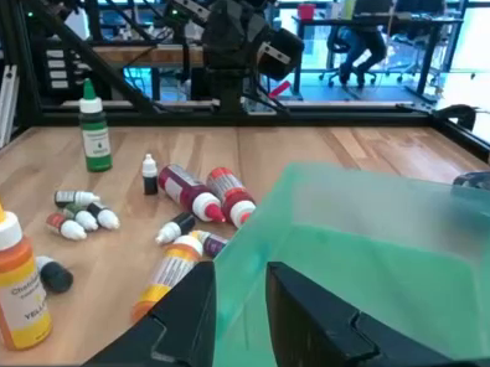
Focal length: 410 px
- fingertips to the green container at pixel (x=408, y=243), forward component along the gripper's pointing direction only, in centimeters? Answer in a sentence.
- To be level with the green container at pixel (x=408, y=243), the gripper must still advance 25.4 cm.
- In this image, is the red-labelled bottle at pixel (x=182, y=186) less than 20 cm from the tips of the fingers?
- no
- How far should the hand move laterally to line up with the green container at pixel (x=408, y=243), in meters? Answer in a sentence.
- Measured sideways from the fingers, the position of the green container at pixel (x=408, y=243) is 0.178 m to the right.
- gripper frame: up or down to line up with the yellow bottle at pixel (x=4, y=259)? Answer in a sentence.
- In the gripper's frame, pointing straight at the yellow bottle at pixel (x=4, y=259) requires the gripper to move down.
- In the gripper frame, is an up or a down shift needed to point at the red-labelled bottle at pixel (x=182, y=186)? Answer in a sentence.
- In the tool frame, pointing straight at the red-labelled bottle at pixel (x=182, y=186) requires the gripper to move down.
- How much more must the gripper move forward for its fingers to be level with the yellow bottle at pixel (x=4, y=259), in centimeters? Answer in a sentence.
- Projected onto the approach axis, the distance from the fingertips to the yellow bottle at pixel (x=4, y=259) comes to 12.1 cm.
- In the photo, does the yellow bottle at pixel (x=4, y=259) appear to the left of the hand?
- yes
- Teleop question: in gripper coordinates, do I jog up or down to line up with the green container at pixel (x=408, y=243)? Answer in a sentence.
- To aim directly at the green container at pixel (x=408, y=243), the end effector must shift, in its own frame, down.
